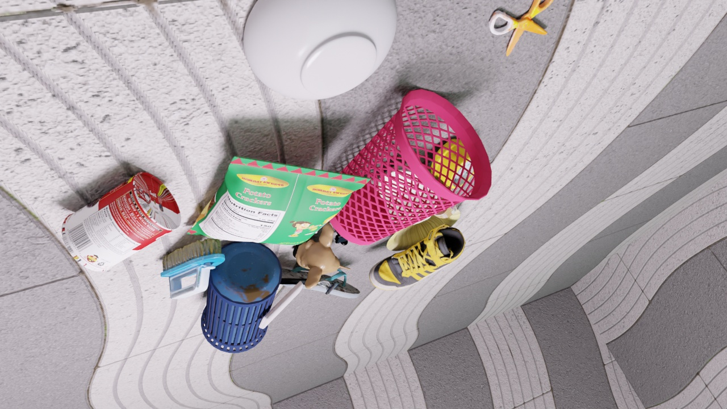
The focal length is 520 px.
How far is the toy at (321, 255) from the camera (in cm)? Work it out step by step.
Opposite edges: (327, 223), (345, 269)
Physical size across the line of sight ≈ 10.2 cm
Size in the image = √((345 - 327)² + (269 - 223)²) = 49 px
Depth = focal length · physical size / size in the image = 520 · 10.2 / 49 = 108.2 cm
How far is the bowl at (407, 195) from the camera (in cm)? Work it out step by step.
Opposite edges: (381, 223), (439, 196)
Physical size across the line of sight ≈ 11.7 cm
Size in the image = √((439 - 381)² + (223 - 196)²) = 64 px
Depth = focal length · physical size / size in the image = 520 · 11.7 / 64 = 95.1 cm
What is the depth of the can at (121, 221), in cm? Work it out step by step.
Opposite edges: (70, 253), (170, 192)
Physical size across the line of sight ≈ 15.4 cm
Size in the image = √((170 - 70)² + (253 - 192)²) = 117 px
Depth = focal length · physical size / size in the image = 520 · 15.4 / 117 = 68.4 cm
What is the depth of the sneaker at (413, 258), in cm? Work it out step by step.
Opposite edges: (374, 286), (461, 232)
Physical size across the line of sight ≈ 23.8 cm
Size in the image = √((461 - 374)² + (286 - 232)²) = 102 px
Depth = focal length · physical size / size in the image = 520 · 23.8 / 102 = 121.3 cm
